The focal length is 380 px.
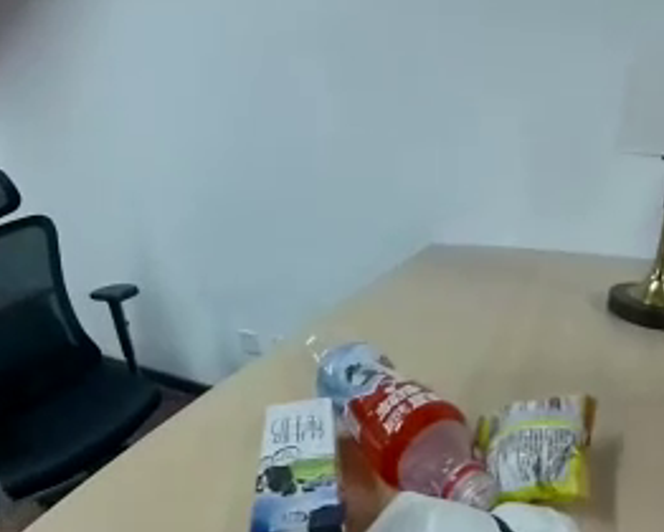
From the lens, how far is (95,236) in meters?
1.984

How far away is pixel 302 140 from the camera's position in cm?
111.2

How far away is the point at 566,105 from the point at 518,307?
1.662 feet

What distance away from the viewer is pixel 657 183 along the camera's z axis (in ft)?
2.055

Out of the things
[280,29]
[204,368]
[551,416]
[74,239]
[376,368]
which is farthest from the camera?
[74,239]

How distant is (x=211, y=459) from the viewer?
0.905 feet

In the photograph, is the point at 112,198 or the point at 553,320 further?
the point at 112,198

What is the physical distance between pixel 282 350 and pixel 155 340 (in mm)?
1696

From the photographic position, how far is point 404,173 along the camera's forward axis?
0.962 meters

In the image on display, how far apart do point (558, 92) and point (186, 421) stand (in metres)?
0.873

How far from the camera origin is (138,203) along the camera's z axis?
64.54 inches

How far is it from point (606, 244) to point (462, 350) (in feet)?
1.851

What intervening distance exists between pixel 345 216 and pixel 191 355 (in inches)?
43.69

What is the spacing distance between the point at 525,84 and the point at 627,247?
0.403 meters

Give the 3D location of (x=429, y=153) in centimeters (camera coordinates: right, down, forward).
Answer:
(22.4, -27.4, 91.2)

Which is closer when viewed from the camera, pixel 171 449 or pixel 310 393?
pixel 171 449

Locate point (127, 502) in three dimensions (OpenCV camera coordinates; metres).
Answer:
(-0.161, 0.166, 0.238)

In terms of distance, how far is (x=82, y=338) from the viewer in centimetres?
122.0

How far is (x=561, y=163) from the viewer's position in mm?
739

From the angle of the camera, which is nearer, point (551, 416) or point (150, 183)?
point (551, 416)

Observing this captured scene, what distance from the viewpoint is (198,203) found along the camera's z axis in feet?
4.679

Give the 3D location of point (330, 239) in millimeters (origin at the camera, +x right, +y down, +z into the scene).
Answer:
(-4, -78, 1141)

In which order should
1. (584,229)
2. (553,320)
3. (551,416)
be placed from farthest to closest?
(584,229) > (553,320) > (551,416)
